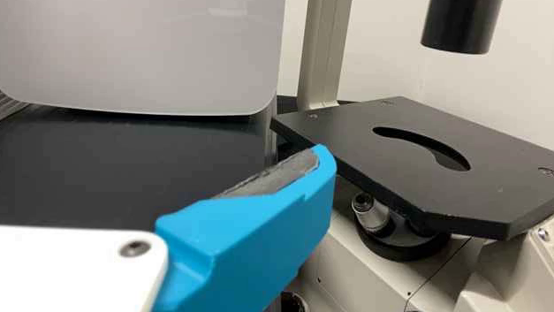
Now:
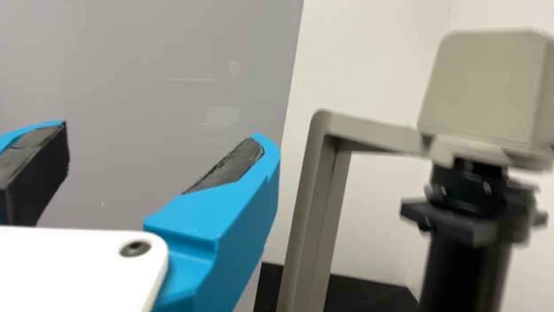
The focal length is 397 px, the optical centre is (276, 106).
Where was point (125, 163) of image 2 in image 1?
out of view
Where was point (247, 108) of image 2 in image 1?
out of view
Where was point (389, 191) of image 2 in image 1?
[403, 15]
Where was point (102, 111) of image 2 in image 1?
out of view
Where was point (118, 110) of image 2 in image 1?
out of view
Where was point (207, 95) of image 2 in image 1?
out of view
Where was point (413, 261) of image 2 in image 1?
[424, 80]
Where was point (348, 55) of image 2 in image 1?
out of view
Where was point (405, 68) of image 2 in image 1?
out of view
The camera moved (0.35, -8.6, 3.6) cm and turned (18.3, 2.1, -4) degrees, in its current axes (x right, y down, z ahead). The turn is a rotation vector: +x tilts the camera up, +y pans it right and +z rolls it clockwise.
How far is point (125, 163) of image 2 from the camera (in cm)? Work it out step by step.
Same point in image 1: out of view, so can't triangulate
Estimated depth ≈ 32.6 cm
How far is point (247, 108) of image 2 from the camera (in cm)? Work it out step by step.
Same point in image 1: out of view, so can't triangulate
Estimated depth ≈ 32.0 cm
